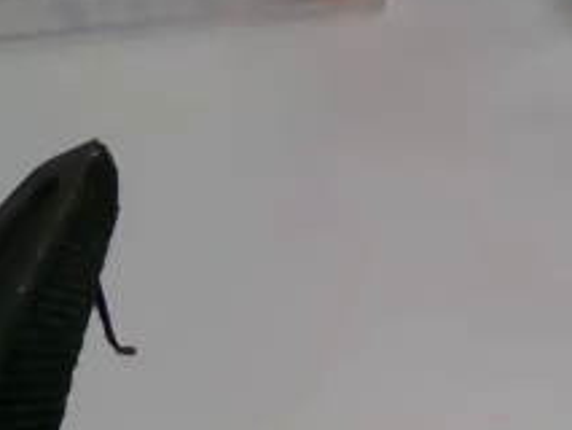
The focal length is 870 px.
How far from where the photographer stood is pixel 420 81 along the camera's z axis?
17.47 inches

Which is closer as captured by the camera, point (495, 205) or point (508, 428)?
point (508, 428)

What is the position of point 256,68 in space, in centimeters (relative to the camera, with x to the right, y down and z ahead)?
(-1.4, -7.5, 44.9)

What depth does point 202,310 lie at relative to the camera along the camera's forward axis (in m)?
0.34

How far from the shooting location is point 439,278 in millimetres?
352

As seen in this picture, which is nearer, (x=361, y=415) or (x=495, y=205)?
(x=361, y=415)

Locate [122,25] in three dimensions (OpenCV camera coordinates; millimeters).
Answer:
(-87, -102, 474)

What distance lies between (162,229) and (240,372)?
79 millimetres

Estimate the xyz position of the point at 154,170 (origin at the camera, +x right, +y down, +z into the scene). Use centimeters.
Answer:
(-5.8, -2.0, 39.5)

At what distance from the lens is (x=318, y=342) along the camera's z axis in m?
0.33

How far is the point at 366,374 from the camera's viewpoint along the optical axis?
0.32m

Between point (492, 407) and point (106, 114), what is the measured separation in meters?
0.23

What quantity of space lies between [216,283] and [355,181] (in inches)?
3.28

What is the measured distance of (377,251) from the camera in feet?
1.19

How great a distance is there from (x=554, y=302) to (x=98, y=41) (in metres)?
0.27

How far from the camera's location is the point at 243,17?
18.96 inches

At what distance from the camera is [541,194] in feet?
1.26

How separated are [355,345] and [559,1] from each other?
0.926 feet

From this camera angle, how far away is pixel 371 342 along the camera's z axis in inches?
12.96

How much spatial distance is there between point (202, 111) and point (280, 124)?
1.53 inches
